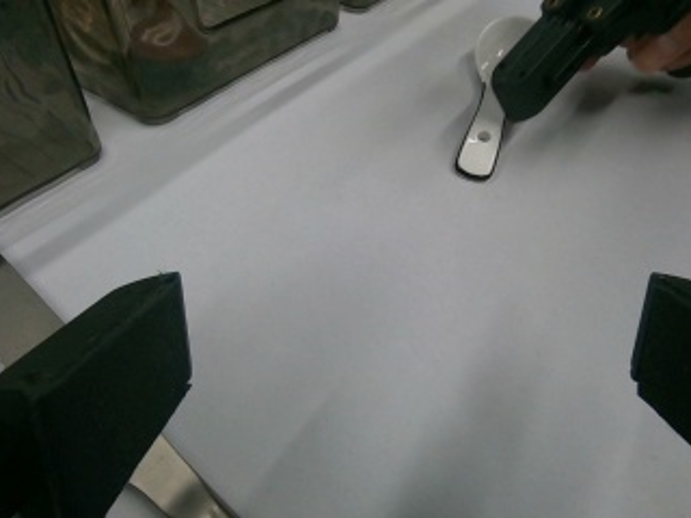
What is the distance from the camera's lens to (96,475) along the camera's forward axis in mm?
64

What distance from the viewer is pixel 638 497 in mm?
128

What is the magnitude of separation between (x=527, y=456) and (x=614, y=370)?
47 mm

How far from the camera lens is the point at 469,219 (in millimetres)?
196

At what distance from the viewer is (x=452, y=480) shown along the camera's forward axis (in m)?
0.129

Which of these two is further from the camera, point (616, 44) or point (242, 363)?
point (616, 44)

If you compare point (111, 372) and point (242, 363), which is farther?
point (242, 363)

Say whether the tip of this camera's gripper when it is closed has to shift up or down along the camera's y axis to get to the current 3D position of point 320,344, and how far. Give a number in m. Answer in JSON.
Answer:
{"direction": "down", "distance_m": 0.020}

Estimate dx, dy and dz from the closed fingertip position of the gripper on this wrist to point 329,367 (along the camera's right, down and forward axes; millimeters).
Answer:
(-20, 27, 35)

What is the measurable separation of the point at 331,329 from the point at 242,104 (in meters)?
0.135

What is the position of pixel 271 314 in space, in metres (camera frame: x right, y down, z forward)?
(-0.025, 0.019, 0.160)

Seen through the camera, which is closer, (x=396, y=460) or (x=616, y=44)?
(x=396, y=460)

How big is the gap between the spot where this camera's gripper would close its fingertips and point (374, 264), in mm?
64

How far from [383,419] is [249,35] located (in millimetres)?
197

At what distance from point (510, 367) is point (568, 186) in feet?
0.348

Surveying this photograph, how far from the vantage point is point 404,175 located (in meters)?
0.211

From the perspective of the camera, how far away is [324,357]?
15.0cm

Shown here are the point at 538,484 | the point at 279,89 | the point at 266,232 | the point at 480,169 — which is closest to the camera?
the point at 538,484

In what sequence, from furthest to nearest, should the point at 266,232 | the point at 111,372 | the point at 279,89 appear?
the point at 279,89 → the point at 266,232 → the point at 111,372

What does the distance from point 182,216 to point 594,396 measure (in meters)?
0.161

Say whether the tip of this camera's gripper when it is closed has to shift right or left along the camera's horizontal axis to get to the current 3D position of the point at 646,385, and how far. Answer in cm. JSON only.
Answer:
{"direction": "right", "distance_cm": 3.8}

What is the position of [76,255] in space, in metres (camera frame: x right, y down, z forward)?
(-0.095, -0.001, 0.170)

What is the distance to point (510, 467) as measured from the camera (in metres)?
0.132

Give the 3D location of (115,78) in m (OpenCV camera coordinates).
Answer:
(-0.100, -0.079, 0.208)

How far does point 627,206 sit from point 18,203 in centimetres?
25.5

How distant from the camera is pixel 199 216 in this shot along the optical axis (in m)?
0.186

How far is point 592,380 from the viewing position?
0.496 feet
